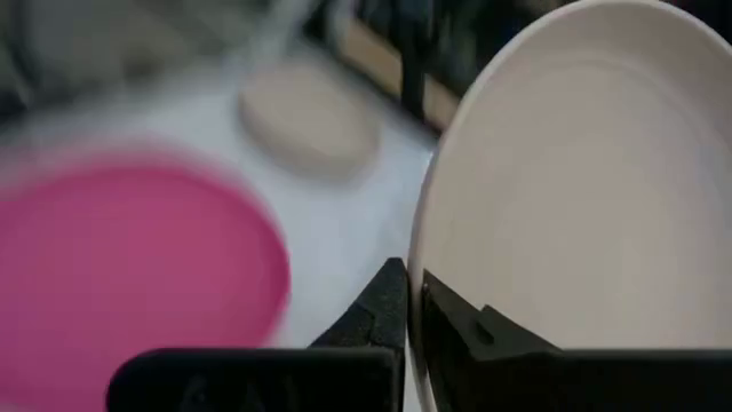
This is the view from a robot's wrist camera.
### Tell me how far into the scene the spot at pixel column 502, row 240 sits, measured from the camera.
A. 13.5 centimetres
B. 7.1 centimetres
A. 13.5 centimetres

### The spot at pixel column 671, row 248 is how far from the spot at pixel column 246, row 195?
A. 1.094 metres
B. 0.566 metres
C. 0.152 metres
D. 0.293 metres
D. 0.293 metres

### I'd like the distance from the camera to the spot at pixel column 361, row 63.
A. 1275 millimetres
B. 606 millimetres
B. 606 millimetres

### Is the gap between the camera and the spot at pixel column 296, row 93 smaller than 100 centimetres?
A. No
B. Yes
B. Yes

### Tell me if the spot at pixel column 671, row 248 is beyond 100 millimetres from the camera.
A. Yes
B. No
A. Yes

